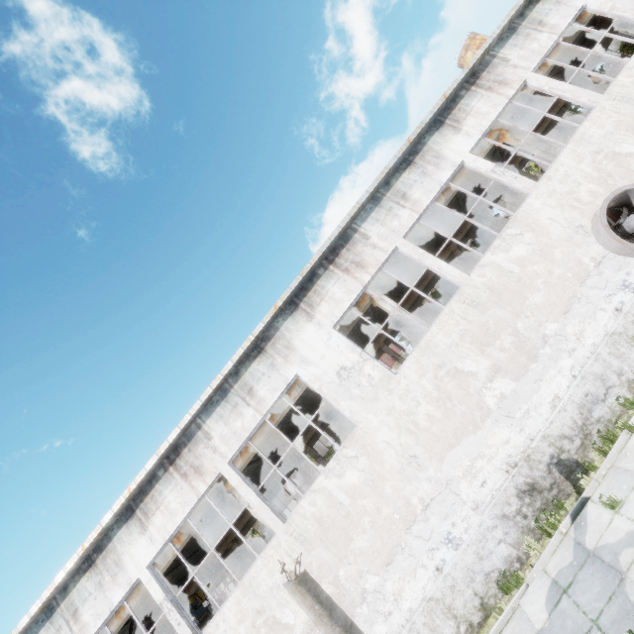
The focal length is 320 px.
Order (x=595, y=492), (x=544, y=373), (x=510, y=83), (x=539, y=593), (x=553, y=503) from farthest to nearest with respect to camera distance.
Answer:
(x=510, y=83) > (x=544, y=373) > (x=553, y=503) > (x=595, y=492) > (x=539, y=593)

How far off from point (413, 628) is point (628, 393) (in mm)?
8597

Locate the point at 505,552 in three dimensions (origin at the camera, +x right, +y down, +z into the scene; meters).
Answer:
(5.00, 6.23, 8.39)

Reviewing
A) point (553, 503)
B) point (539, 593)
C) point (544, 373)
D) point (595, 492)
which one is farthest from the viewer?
point (544, 373)

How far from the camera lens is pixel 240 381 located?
11.2 metres

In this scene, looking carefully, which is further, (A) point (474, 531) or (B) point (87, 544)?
(B) point (87, 544)

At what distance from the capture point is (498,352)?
9688mm

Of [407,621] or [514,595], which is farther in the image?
[407,621]

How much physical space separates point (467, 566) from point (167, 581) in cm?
2452

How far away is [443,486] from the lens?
9.08 m

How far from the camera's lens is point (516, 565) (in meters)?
8.27

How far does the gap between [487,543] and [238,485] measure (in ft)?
24.2

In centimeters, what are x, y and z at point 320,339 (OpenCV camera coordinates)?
(12, 77, 1098)

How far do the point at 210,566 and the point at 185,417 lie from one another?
2067cm

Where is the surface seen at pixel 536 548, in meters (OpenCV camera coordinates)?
(5.58, 5.88, 8.06)

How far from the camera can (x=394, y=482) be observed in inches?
368

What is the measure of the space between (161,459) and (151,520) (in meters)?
1.95

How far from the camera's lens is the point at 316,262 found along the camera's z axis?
1141 centimetres

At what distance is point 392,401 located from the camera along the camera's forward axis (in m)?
9.96

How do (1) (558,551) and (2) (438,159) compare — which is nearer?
(1) (558,551)

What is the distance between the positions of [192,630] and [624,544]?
1144 centimetres

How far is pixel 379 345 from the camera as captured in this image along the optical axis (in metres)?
25.3

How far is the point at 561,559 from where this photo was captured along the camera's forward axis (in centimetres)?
732
